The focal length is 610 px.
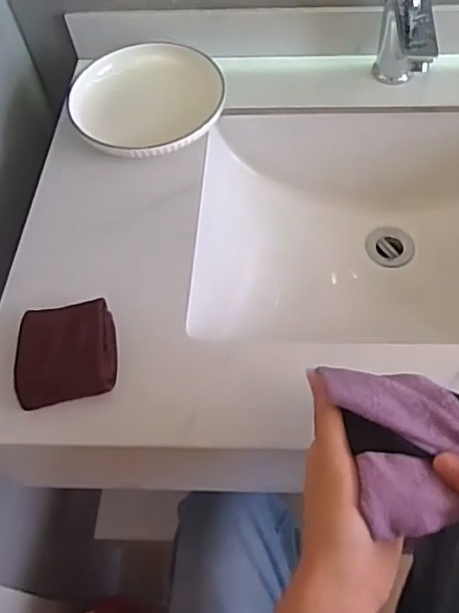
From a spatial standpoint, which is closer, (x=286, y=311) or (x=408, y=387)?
(x=408, y=387)

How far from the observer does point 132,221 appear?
63.7cm

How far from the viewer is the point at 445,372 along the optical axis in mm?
523

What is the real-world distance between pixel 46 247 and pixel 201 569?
0.41 m

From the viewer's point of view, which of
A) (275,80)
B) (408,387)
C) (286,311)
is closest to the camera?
(408,387)

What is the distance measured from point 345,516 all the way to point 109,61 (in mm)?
545

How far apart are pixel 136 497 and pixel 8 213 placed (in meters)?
0.47

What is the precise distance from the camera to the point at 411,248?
0.77 meters

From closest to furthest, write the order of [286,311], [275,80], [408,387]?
[408,387], [286,311], [275,80]

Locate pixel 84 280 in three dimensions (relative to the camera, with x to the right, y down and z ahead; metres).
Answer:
(-0.137, -0.028, 0.592)

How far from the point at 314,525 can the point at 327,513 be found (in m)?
0.01

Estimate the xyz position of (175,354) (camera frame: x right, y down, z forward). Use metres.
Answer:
(-0.047, 0.040, 0.564)

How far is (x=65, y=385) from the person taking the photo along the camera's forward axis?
52.7cm

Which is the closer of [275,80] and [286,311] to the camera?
[286,311]

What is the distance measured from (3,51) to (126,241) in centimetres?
29.3

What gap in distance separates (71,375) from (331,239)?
37.0 centimetres

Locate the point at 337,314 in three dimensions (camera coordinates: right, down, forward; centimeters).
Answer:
(11.4, 0.6, 63.9)

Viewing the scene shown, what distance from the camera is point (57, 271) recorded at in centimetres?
60.1

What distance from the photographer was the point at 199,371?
55.9cm

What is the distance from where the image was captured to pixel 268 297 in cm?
62.3

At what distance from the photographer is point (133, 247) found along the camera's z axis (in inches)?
24.35

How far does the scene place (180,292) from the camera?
593 mm
